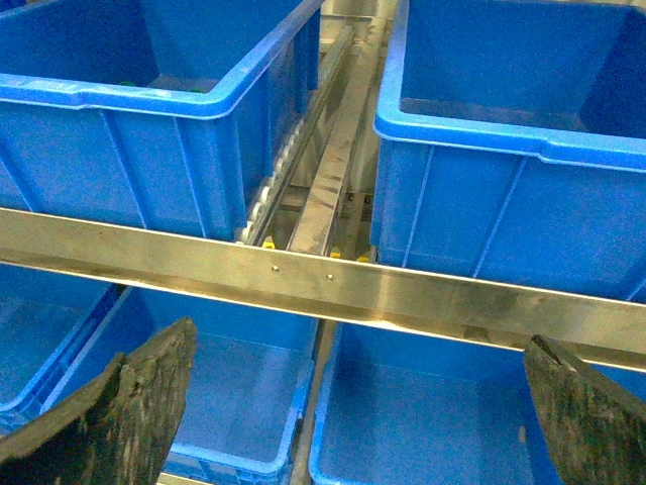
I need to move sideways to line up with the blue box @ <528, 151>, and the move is 132 millimeters right.
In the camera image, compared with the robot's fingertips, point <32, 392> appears lower.
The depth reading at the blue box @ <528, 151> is 272 millimeters.
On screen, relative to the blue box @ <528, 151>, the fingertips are lower.
